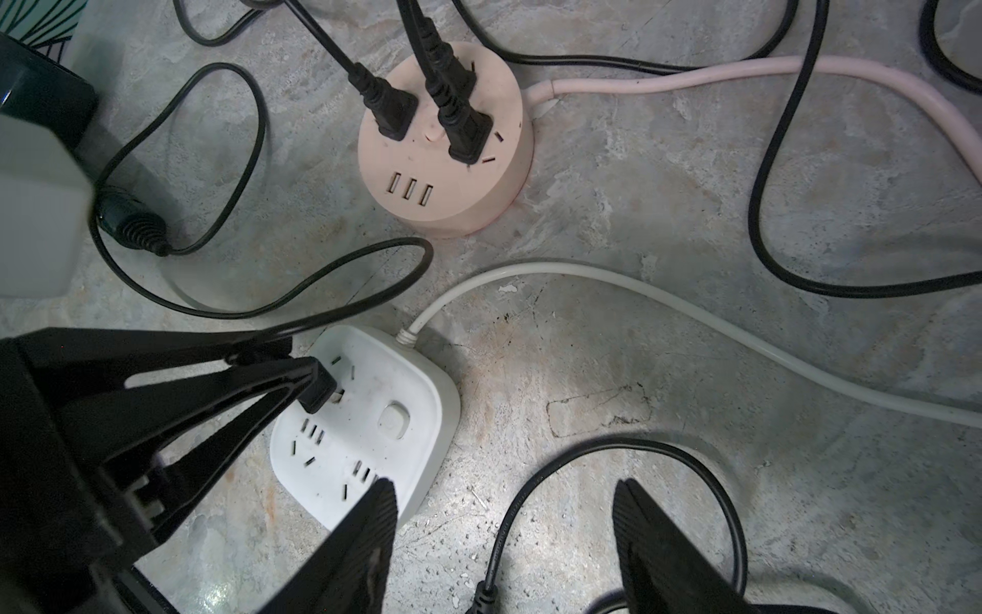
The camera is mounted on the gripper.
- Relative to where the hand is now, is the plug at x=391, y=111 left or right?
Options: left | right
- left
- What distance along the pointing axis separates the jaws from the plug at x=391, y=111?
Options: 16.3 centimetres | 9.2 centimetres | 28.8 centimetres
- 16.3 centimetres
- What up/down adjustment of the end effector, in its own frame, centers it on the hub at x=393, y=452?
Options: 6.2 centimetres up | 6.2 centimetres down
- 6.2 centimetres down
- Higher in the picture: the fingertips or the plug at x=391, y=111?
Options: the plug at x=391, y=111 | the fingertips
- the plug at x=391, y=111
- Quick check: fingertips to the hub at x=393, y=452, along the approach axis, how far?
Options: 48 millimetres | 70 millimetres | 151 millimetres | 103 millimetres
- 70 millimetres
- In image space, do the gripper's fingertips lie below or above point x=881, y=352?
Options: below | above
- below
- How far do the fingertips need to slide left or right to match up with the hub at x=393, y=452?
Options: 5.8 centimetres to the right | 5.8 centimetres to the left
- 5.8 centimetres to the left
